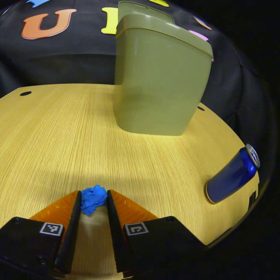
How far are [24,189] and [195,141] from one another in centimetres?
39.4

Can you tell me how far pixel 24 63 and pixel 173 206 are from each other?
2.664ft

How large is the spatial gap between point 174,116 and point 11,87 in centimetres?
77.1

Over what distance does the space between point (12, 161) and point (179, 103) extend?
337mm

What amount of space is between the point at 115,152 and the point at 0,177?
0.696ft

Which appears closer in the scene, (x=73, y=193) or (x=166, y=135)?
(x=73, y=193)

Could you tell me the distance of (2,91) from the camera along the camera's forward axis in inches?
12.16

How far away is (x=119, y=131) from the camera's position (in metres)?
0.264

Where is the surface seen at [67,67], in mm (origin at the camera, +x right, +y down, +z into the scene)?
(-305, -407, 431)

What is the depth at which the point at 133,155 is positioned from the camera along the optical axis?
22.3cm

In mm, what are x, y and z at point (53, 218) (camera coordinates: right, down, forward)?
(-60, 71, 61)

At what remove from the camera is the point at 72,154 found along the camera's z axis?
18.3 cm

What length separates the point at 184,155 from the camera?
0.265 m

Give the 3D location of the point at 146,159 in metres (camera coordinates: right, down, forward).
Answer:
(0.013, 0.039, 0.224)

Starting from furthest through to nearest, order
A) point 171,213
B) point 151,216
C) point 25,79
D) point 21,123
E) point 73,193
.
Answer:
point 25,79 > point 21,123 > point 171,213 > point 73,193 > point 151,216

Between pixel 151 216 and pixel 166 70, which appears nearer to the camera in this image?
pixel 151 216

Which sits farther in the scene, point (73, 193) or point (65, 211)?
point (73, 193)

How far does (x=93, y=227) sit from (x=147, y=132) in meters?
0.230

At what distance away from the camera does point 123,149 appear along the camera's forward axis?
0.741 feet

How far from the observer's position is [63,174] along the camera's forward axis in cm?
15.0

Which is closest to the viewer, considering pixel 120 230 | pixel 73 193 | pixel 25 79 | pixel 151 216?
pixel 120 230

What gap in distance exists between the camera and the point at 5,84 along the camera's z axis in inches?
11.68

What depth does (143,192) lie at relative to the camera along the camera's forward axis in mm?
171
